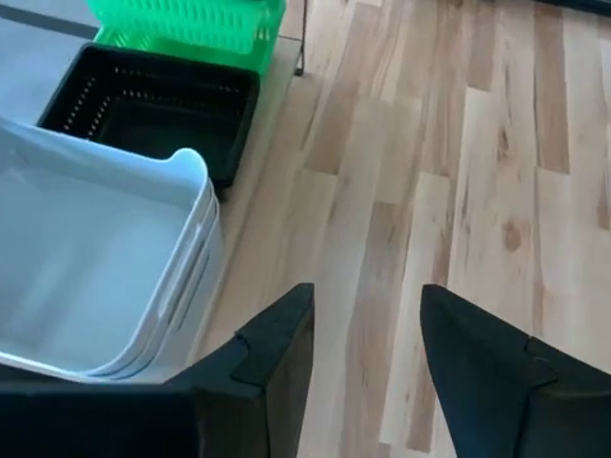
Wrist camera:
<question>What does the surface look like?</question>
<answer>It is a light wood surface with a pattern of planks in varied tones.</answer>
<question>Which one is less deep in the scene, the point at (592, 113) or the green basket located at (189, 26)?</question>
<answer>the green basket located at (189, 26)</answer>
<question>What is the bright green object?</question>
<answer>A plastic basket with holes</answer>
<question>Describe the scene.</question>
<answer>Two dark gripper fingers reach in from the bottom over a mostly empty wood-look surface. On the left are stacked pale bins, a black basket and a bright green basket. A dark edge shows at the top right.</answer>
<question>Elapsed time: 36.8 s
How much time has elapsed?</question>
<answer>36.8 s</answer>
